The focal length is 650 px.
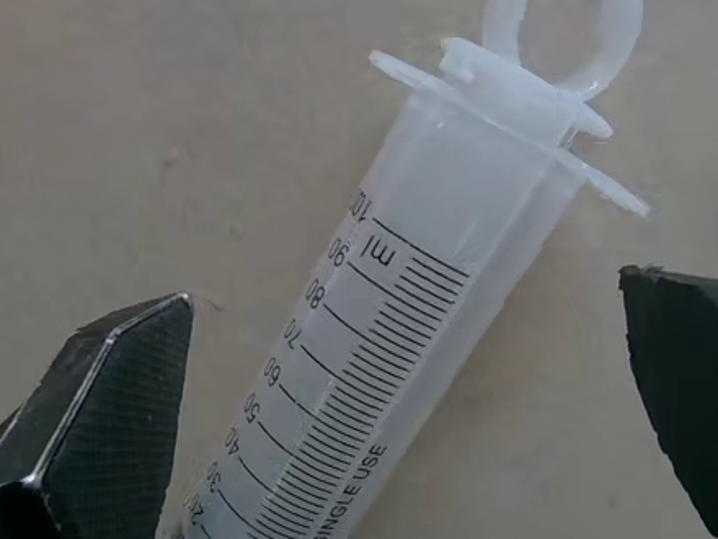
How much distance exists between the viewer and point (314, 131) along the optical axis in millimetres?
156

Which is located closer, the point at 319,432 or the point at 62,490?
the point at 62,490

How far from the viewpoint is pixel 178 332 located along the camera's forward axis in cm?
9.6

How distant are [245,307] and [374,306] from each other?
53 millimetres

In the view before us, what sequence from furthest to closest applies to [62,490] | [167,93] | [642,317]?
[167,93] > [642,317] > [62,490]

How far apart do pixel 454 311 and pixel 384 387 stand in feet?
0.066

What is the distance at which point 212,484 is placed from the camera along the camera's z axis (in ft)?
0.460

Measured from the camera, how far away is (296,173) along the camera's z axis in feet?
0.519

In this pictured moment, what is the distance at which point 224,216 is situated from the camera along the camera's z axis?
0.164 meters

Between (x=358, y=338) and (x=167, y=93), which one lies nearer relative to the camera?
(x=358, y=338)

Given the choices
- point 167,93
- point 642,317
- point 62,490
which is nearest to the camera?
point 62,490

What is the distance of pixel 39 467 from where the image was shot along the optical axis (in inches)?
2.32

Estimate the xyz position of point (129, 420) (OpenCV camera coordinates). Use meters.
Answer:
(-0.028, 0.018, 0.076)

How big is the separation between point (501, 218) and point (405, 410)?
1.66 inches

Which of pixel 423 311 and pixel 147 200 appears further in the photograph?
pixel 147 200

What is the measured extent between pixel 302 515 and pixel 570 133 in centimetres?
9.1

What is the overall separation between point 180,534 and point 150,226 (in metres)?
0.078

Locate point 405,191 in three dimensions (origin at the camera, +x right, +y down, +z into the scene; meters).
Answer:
(0.008, -0.014, 0.117)

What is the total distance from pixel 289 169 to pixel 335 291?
4.7 centimetres

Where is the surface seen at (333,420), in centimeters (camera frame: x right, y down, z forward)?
(-0.5, 3.0, 12.5)

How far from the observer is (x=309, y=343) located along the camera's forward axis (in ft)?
0.417

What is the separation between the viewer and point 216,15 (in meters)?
0.162

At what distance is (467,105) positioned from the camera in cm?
11.3
